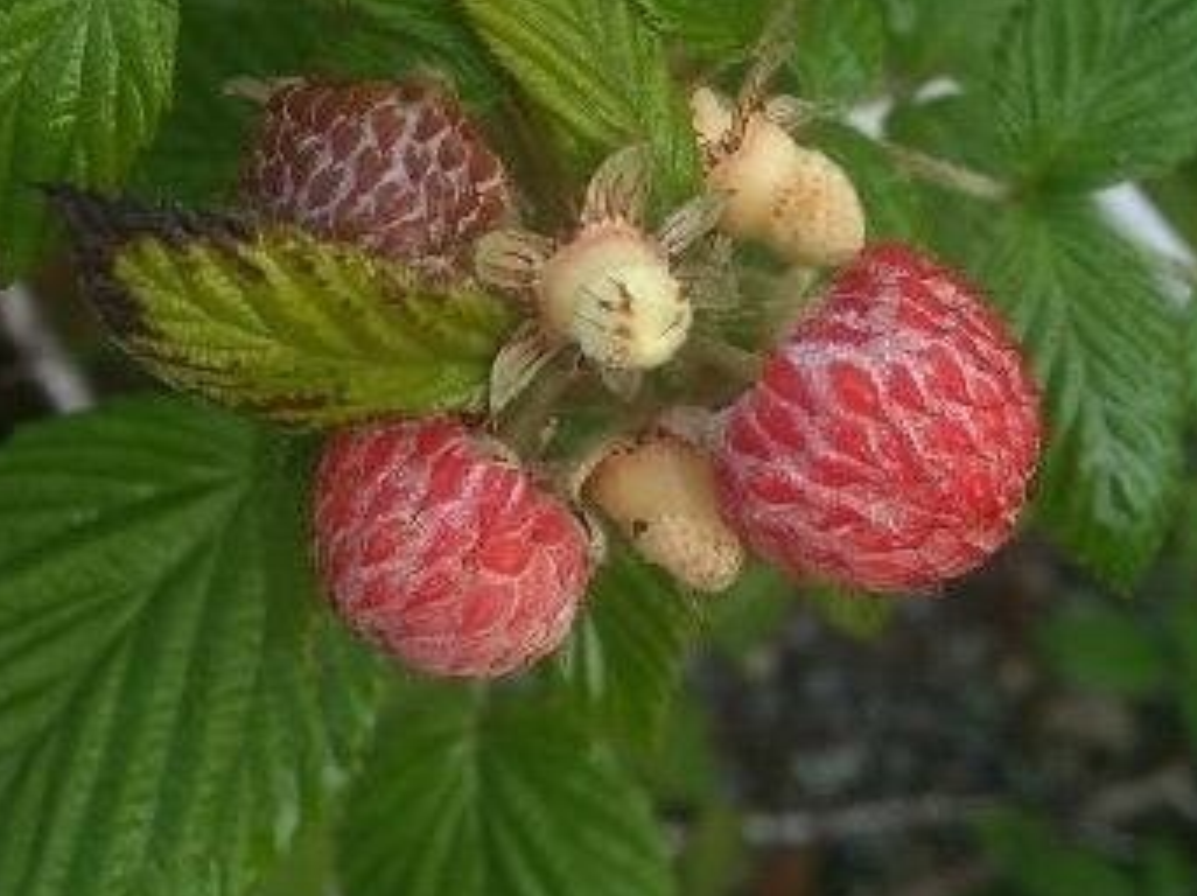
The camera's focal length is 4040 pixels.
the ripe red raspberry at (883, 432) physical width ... 0.015 m
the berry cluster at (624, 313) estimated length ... 0.037 m
